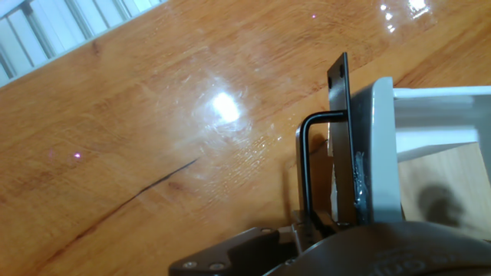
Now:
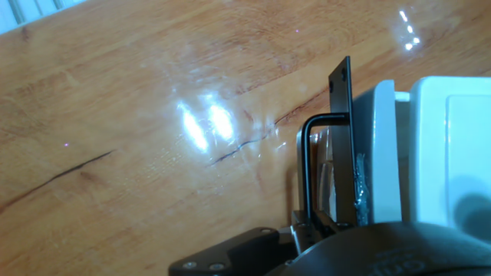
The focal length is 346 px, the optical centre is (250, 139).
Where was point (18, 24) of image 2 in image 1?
[87, 39]
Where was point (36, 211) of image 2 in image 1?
[129, 226]
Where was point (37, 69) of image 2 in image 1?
[112, 83]
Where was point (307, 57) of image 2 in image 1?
[380, 46]
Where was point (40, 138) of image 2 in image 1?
[124, 152]
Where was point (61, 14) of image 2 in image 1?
[129, 25]
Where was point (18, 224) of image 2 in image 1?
[111, 240]
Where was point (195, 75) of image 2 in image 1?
[270, 75]
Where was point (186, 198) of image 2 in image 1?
[274, 199]
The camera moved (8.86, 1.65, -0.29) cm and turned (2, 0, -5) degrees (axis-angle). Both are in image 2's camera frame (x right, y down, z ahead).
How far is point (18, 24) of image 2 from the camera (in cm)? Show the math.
Match in image 1: (87, 39)
Lens distortion: small
Without the rotation = (87, 39) rotated by (-2, 0, 5) degrees = (97, 38)
Disparity in x = 97 - 18 = 79 px
Pixels from centre = 97 - 250 = -153 px
Depth = (focal length * move right - pixels from centre * move ahead) / disparity = (346 * 8.86 - (-153) * (-0.29)) / 79 = (3065.56 - 44.37) / 79 = 3021.19 / 79 = 38.2 cm
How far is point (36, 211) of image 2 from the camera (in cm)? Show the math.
Match in image 1: (129, 226)
Lens distortion: small
Without the rotation = (129, 226) rotated by (-2, 0, 5) degrees = (120, 228)
Disparity in x = 120 - 36 = 84 px
Pixels from centre = 120 - 250 = -130 px
Depth = (focal length * move right - pixels from centre * move ahead) / disparity = (346 * 8.86 - (-130) * (-0.29)) / 84 = (3065.56 - 37.7) / 84 = 3027.86 / 84 = 36.0 cm
